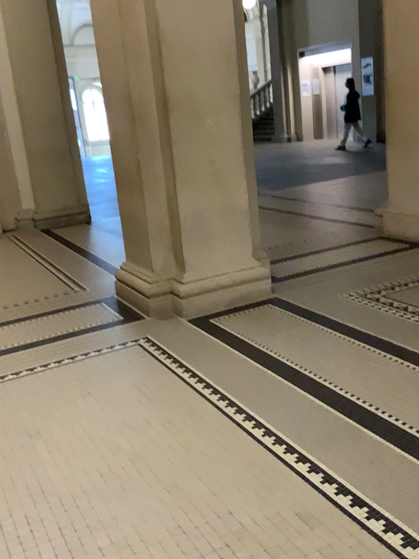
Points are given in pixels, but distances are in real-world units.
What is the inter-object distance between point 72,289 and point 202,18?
229cm

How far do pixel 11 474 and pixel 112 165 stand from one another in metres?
2.51

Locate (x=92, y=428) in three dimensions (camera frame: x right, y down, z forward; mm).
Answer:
(-529, 669, 2779)

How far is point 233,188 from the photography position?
168 inches

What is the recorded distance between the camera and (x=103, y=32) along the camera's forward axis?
12.8 ft

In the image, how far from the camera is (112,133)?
4.26 m

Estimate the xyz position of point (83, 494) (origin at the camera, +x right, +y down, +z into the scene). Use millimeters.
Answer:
(-469, 800, 2297)

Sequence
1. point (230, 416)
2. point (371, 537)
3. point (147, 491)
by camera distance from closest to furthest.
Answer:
point (371, 537) → point (147, 491) → point (230, 416)

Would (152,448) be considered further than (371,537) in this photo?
Yes

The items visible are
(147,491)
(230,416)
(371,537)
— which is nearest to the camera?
(371,537)

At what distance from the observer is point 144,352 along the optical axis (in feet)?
11.8

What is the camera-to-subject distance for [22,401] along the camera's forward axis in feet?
10.2

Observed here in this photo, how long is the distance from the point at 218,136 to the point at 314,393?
6.48 ft

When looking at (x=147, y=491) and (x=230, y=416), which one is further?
(x=230, y=416)

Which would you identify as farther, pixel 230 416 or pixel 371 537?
pixel 230 416

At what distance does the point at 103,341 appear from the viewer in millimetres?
3837

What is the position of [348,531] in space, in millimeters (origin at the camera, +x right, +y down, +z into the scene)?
(442, 801, 1971)

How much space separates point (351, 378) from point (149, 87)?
7.17 ft

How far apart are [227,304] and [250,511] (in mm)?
2221

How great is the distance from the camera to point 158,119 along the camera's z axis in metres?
3.95

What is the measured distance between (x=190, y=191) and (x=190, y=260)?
47 centimetres

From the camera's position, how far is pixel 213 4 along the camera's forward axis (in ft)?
12.8

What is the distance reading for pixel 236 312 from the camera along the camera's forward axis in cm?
411
